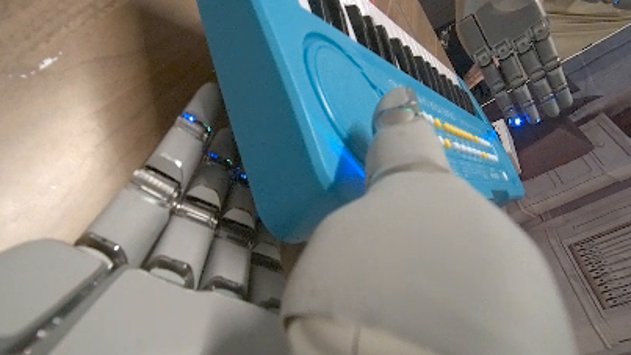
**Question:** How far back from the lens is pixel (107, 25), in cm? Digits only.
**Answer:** 16.7

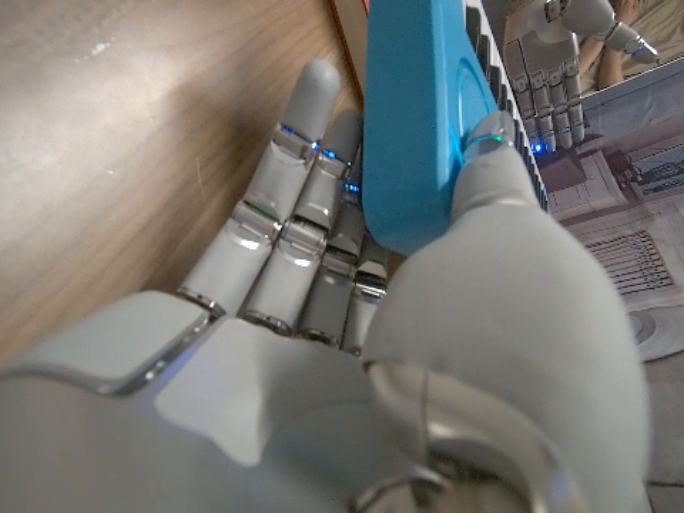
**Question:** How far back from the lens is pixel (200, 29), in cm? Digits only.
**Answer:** 19.1

